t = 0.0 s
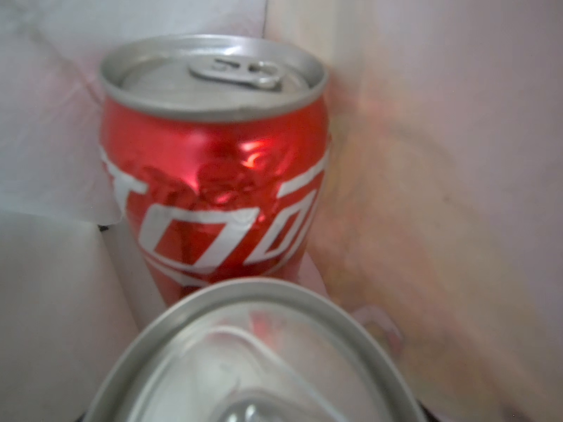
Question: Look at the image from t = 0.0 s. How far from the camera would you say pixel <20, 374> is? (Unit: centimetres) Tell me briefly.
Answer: 11.2 centimeters.

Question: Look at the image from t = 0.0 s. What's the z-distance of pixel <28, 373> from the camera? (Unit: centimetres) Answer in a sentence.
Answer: Its depth is about 11.2 centimeters.

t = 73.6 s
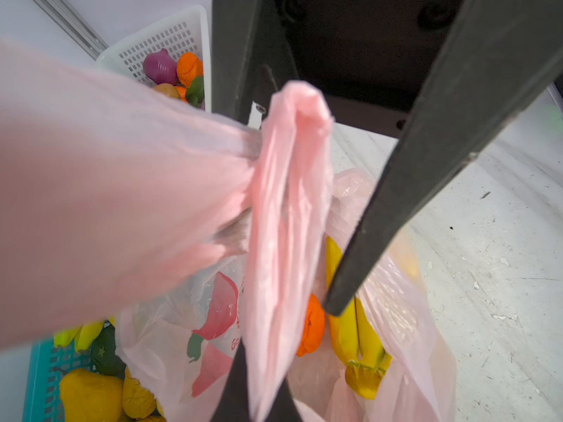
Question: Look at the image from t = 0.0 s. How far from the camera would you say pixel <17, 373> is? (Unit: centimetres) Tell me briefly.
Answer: Estimated at 11.1 centimeters.

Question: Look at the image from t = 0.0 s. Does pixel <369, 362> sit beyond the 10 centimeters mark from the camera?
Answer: no

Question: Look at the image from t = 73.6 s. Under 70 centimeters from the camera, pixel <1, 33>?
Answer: yes

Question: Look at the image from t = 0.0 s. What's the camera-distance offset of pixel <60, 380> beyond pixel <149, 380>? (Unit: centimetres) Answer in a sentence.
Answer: My estimate is 5.5 centimeters.

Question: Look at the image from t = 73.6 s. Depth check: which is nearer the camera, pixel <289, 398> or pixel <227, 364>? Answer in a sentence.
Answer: Pixel <289, 398> is the nearer one.

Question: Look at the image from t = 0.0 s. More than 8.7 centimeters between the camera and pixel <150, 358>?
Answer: no

